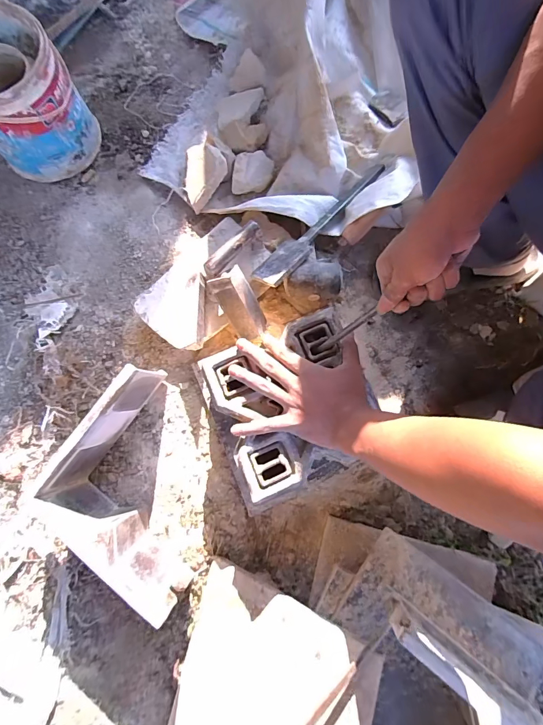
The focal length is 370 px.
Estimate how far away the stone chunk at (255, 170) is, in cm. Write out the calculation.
Edges: (256, 150), (256, 194)
Physical span ≈ 8.0 cm
Span in pixels = 194 − 150 = 44 px
Depth = focal length × physical span ÷ span in pixels = 370 × 8.0 ÷ 44 = 67.3 cm
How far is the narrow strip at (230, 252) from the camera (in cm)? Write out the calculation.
Edges: (204, 275), (258, 225)
Physical span ≈ 11.4 cm
Span in pixels = √((258 − 204)² + (275 − 225)²) = 74 px
Depth = focal length × physical span ÷ span in pixels = 370 × 11.4 ÷ 74 = 57.0 cm
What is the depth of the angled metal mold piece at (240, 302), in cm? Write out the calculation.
Edges: (221, 274), (258, 337)
Physical span ≈ 11.5 cm
Span in pixels = √((258 − 221)² + (337 − 274)²) = 73 px
Depth = focal length × physical span ÷ span in pixels = 370 × 11.5 ÷ 73 = 58.3 cm
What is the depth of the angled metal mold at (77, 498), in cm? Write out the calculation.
Edges: (130, 364), (148, 623)
Physical span ≈ 36.2 cm
Span in pixels = √((148 − 130)² + (623 − 364)²) = 260 px
Depth = focal length × physical span ÷ span in pixels = 370 × 36.2 ÷ 260 = 51.5 cm
